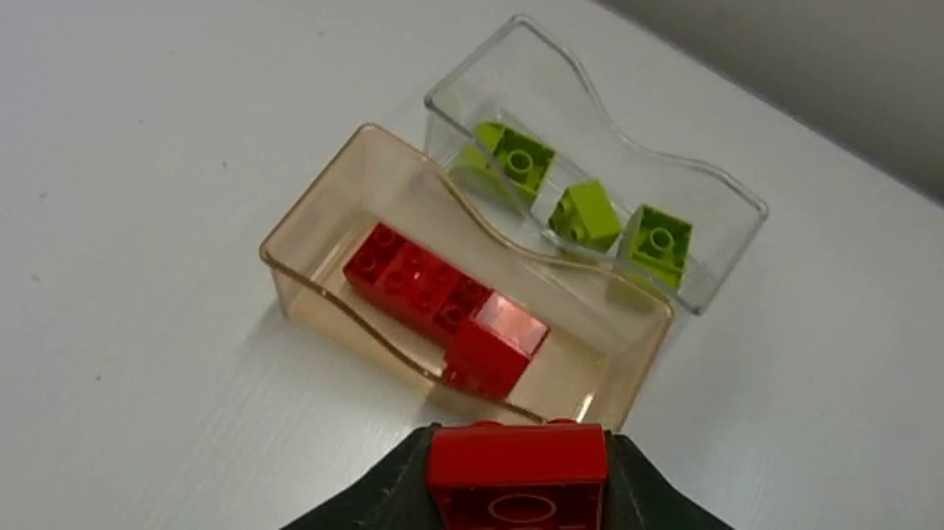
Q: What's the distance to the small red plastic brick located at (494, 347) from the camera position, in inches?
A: 11.4
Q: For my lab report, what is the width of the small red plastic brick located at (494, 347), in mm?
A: 31
